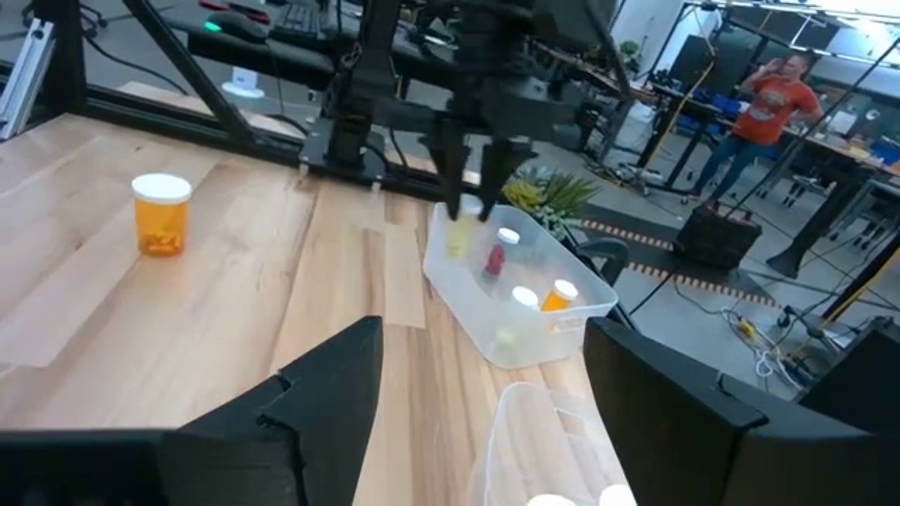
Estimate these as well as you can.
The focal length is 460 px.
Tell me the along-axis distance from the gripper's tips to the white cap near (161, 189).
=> 294 millimeters ahead.
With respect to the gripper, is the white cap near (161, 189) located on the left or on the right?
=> Looks like left.
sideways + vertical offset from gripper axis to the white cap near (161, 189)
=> You'd move 263 millimeters to the left and 29 millimeters down.
